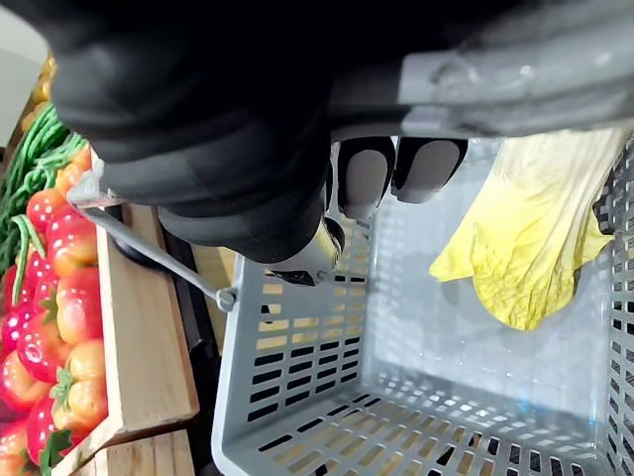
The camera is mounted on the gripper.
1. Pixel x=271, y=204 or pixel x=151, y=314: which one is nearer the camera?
Closer: pixel x=271, y=204
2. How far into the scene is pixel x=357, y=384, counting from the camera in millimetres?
Estimated at 322 mm.
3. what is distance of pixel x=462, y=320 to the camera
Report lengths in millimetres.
Pixel x=462, y=320 sits about 288 mm away.
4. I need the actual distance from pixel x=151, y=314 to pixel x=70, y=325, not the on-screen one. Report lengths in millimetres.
Straight line: 70 mm.
